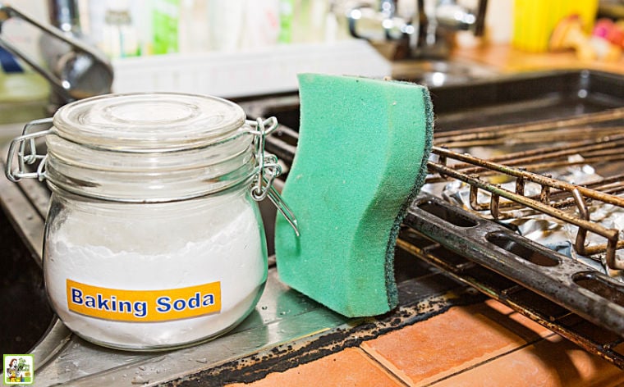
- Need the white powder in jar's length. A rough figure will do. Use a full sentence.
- The estimated length of the white powder in jar is 4 inches.
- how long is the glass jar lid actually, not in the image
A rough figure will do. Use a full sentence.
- At its longest, the glass jar lid measures roughly 4 inches.
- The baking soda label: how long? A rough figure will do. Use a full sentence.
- Measured along its longest side, the baking soda label is about 3 inches.
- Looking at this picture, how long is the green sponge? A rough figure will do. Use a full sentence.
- The longest visible dimension of the green sponge is 5 inches.
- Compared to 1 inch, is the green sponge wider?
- Yes
